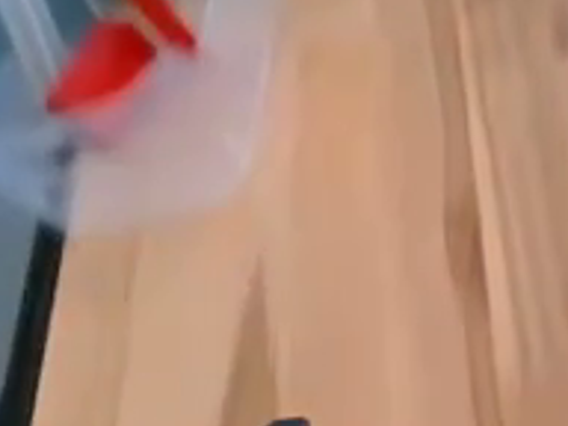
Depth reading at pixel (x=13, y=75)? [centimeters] 54.9 cm
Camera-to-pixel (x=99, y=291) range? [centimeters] 49.1 cm
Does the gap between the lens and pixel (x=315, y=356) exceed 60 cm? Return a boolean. false
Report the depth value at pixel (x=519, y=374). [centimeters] 33.8 cm
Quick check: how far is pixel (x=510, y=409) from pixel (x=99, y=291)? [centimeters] 23.5 cm
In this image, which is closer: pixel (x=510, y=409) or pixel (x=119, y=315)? pixel (x=510, y=409)
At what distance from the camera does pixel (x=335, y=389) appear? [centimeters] 37.9 cm
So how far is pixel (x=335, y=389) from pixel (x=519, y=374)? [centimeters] 7.7 cm
